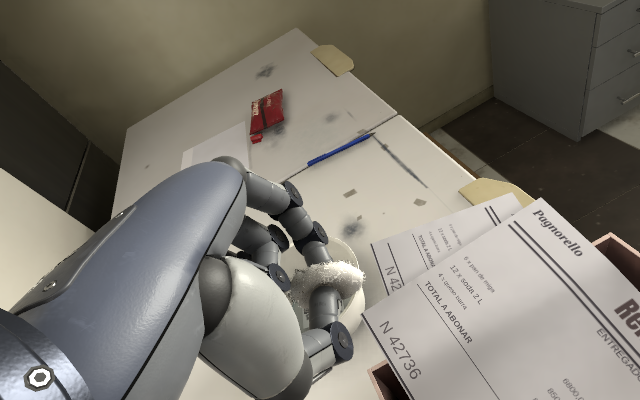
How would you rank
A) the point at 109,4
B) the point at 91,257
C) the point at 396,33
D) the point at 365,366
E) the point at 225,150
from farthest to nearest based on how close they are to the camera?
the point at 396,33 → the point at 109,4 → the point at 225,150 → the point at 365,366 → the point at 91,257

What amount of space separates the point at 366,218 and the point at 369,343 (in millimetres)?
186

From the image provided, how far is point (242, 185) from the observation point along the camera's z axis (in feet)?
0.428

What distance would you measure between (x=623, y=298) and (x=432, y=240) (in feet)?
0.410

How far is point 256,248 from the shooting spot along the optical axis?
0.171m

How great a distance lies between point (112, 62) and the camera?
1264 millimetres

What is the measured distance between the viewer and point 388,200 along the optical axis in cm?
53.9

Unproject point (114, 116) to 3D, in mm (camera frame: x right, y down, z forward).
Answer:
(-805, -327, 1374)

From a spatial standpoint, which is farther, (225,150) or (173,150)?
(173,150)

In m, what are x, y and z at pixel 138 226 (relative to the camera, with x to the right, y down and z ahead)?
(-0.048, 0.007, 0.093)

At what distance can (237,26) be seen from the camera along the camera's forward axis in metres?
1.326

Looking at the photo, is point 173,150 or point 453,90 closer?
point 173,150

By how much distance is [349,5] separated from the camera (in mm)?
1413

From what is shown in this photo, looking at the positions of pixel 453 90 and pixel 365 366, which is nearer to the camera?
pixel 365 366

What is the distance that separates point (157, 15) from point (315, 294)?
4.537 ft

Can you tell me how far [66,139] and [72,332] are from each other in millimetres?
1238

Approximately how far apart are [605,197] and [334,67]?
1197 mm

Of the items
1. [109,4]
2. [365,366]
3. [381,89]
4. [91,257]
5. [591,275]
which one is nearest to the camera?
[91,257]

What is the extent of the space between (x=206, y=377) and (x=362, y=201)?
0.333 m

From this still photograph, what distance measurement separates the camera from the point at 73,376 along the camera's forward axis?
0.198 feet

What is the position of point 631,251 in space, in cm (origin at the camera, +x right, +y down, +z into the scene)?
(20.8, 3.4, 23.4)

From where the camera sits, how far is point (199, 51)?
4.379 ft

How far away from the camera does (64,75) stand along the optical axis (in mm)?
1240
